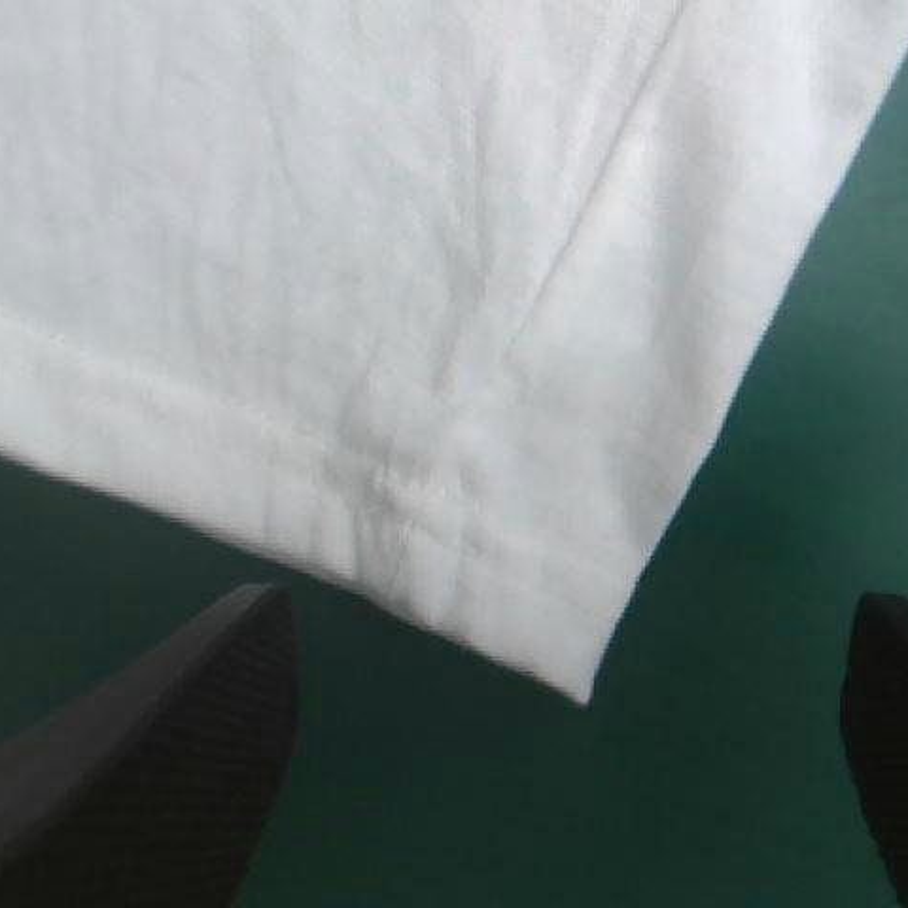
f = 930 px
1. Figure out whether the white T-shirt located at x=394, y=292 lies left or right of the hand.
left
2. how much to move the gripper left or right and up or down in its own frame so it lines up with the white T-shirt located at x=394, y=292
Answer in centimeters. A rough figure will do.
3 left / 4 up
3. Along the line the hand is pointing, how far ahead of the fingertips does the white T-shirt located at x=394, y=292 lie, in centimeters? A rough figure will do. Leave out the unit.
3
